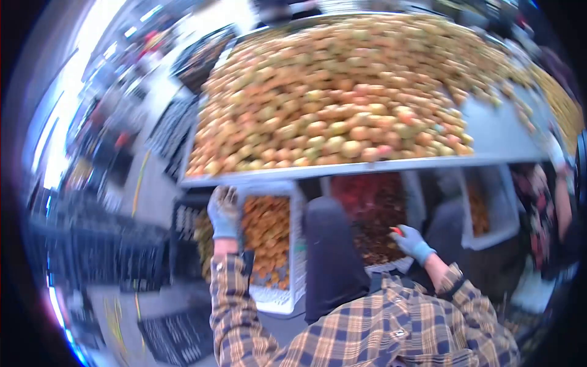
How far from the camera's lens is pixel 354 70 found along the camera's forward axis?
0.546 metres

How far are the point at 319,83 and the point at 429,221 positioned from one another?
0.567 m

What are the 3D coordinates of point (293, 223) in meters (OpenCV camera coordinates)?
(-0.039, 0.165, 0.666)

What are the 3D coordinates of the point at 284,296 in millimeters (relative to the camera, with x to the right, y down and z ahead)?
(-90, 526, 710)

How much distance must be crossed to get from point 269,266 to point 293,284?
0.303m

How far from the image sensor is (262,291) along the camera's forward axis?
0.776 meters

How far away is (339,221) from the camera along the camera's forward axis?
18.08 inches

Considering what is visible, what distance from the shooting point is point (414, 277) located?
396 millimetres

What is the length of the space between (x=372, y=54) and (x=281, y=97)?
37.1cm

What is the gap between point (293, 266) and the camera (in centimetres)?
62.1

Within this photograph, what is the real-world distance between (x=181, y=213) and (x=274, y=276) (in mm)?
597

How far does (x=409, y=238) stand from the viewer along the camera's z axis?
426 mm

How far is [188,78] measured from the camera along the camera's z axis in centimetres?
90.4

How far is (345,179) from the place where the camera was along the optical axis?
77.5 centimetres

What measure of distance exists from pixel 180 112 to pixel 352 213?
0.950 metres

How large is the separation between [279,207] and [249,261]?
0.467 m

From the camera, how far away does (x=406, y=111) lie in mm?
475

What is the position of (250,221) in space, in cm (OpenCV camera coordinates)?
(-26.3, 21.8, 88.1)
